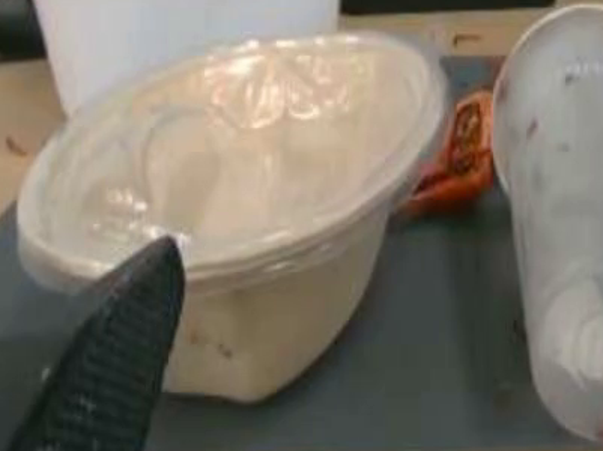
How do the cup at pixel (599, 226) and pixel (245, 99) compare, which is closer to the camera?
The cup at pixel (599, 226)
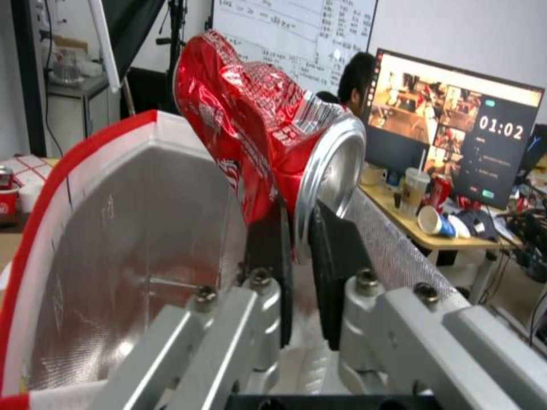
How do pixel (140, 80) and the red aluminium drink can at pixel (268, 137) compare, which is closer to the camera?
The red aluminium drink can at pixel (268, 137)
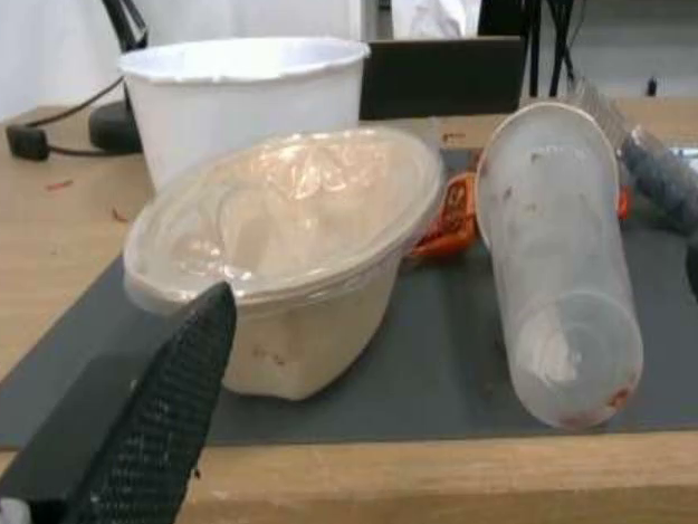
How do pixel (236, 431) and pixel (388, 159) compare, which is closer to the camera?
Pixel (236, 431)
